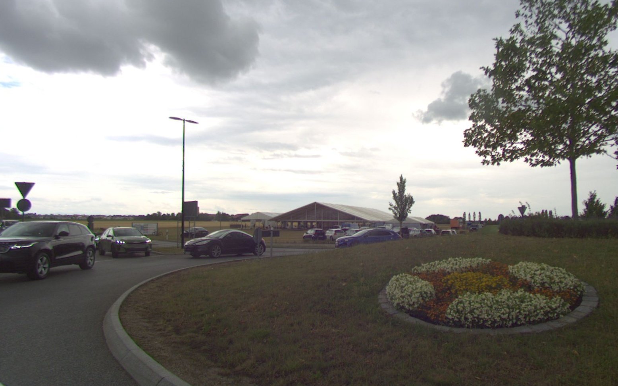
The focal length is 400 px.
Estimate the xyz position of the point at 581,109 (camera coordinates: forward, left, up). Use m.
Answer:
(9.51, -6.71, 2.00)

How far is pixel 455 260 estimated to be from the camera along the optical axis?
23.6ft

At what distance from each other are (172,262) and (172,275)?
6936mm

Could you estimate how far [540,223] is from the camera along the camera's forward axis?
33.6ft

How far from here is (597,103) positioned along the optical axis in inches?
379

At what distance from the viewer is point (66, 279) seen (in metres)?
11.8

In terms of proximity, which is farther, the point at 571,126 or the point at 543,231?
the point at 571,126

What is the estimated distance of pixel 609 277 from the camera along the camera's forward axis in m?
5.32

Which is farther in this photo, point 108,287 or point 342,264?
point 108,287

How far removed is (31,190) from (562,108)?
2165cm

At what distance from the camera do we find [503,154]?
40.2 feet

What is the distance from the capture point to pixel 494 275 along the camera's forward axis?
18.5ft

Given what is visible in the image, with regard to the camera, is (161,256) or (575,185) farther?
(161,256)

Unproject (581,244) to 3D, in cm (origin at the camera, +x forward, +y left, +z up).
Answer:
(811, -580, -106)

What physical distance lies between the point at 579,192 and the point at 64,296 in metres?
13.5

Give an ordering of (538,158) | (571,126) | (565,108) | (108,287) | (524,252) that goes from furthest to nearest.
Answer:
(538,158) > (571,126) > (108,287) > (565,108) > (524,252)

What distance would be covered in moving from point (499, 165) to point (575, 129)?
2273 millimetres

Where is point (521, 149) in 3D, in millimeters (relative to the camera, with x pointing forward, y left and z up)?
(12065, -6630, 1309)

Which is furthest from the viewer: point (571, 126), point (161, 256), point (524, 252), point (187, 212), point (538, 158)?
point (187, 212)

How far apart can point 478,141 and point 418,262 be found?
584 centimetres

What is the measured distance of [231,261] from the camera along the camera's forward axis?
18303 mm

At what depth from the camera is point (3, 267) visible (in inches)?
433

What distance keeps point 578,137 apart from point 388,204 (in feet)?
74.0
